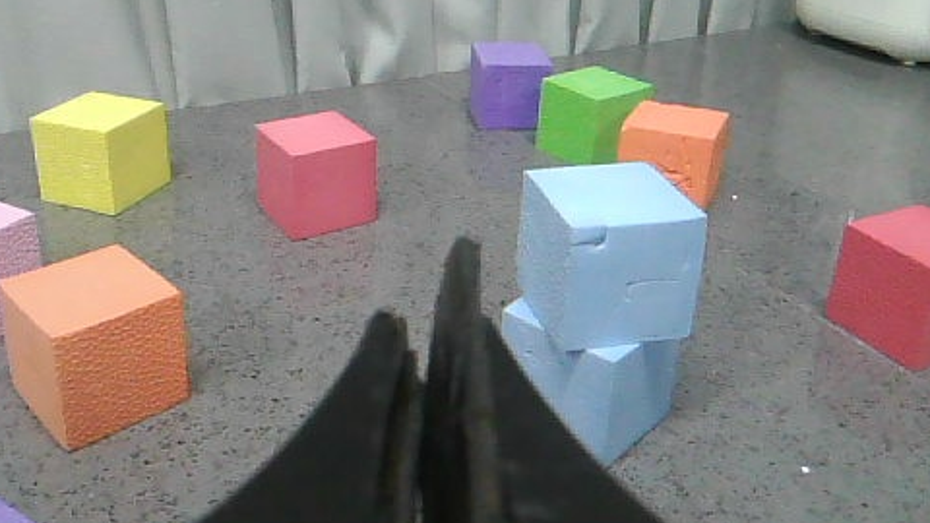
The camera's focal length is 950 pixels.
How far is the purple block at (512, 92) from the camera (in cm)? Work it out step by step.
True size ≈ 7.8 cm
Opposite edges: (512, 41), (512, 128)
Size in pixels = 128 - 41 = 87 px
Depth = focal length * true size / size in pixels = 950 * 7.8 / 87 = 85.2 cm
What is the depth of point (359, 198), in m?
0.622
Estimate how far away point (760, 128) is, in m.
0.824
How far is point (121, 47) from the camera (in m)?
0.782
